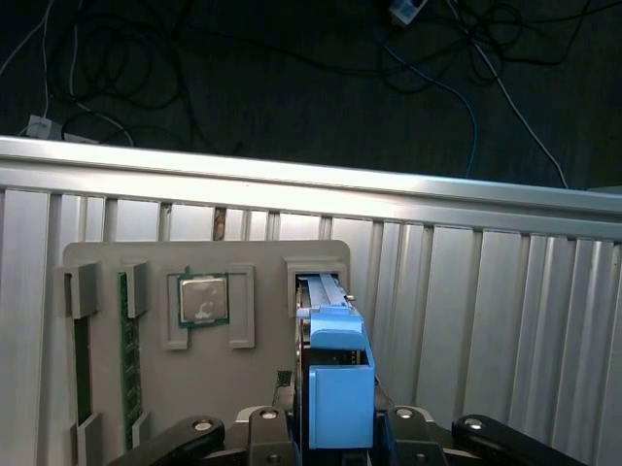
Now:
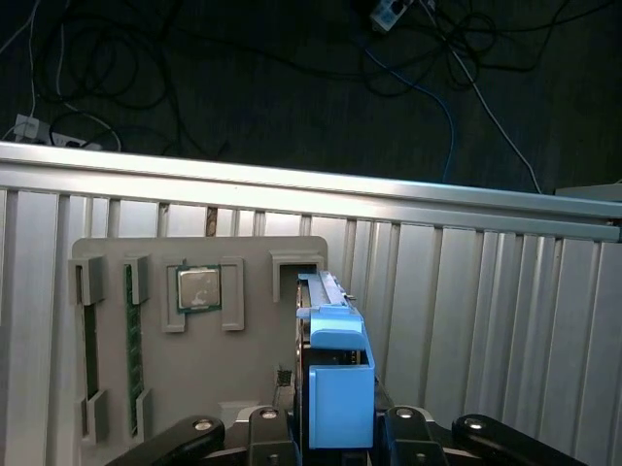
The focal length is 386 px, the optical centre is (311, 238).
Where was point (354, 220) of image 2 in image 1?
[381, 223]
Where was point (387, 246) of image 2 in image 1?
[418, 252]
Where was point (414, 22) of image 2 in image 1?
[435, 15]
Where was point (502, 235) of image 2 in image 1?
[552, 239]
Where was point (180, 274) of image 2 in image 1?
[182, 283]
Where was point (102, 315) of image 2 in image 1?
[96, 329]
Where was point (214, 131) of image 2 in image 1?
[227, 131]
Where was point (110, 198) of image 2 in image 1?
[106, 197]
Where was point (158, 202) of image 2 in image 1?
[160, 202]
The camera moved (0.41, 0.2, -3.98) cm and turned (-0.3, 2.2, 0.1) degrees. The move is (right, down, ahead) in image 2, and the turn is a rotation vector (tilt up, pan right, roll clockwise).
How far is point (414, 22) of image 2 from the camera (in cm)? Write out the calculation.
In image 1: (435, 15)
Lens distortion: small
With the camera's turn undone = (435, 15) rotated by (0.3, -2.2, -0.1) degrees = (419, 15)
Parallax in y = 15 - 22 = -7 px, too small to triangulate
Estimated depth ≈ 112.7 cm
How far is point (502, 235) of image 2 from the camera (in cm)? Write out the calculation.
In image 1: (552, 239)
Lens distortion: small
With the camera's turn undone = (552, 239) rotated by (0.3, -2.2, -0.1) degrees = (532, 237)
Parallax in x = 532 - 502 = 30 px
Pixels from centre = 532 - 311 = 221 px
Depth = (focal length × move right - pixels from centre × move ahead) / parallax = (386 × 0.41 - 221 × (-3.98)) / 30 = (158.26 - (-879.58)) / 30 = 1037.84 / 30 = 34.6 cm
